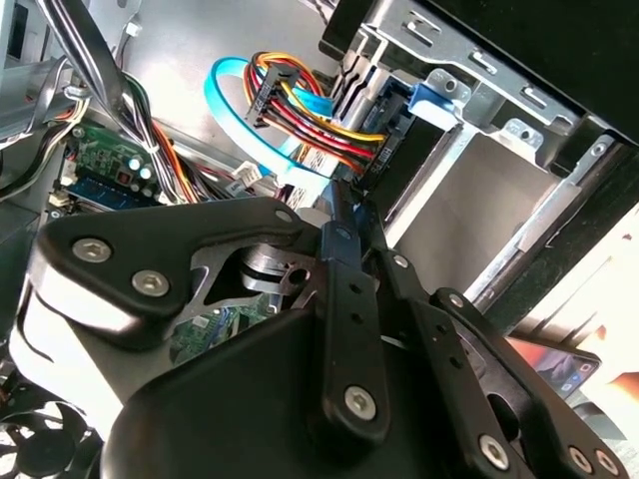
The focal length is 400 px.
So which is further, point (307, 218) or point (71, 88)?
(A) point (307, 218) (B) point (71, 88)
(B) point (71, 88)
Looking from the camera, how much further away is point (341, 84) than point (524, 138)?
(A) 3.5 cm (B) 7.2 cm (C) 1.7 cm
(B) 7.2 cm
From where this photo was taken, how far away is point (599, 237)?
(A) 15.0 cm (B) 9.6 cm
(A) 15.0 cm
